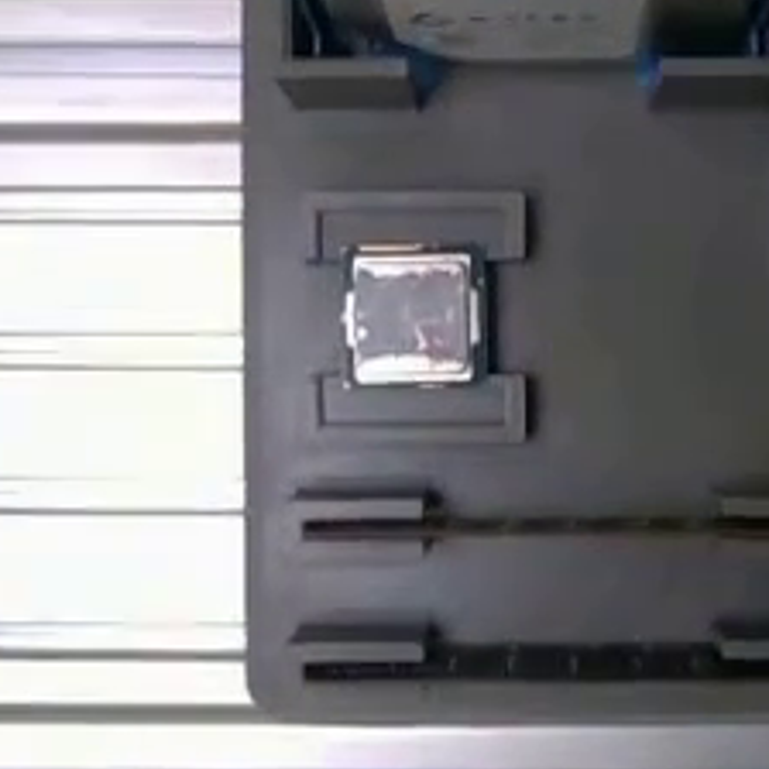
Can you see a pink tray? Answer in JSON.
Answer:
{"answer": false}
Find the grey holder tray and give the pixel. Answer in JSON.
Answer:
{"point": [629, 300]}
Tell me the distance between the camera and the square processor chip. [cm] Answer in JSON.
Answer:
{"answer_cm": 34.6}
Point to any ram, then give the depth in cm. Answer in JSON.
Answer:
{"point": [578, 657], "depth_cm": 35.6}
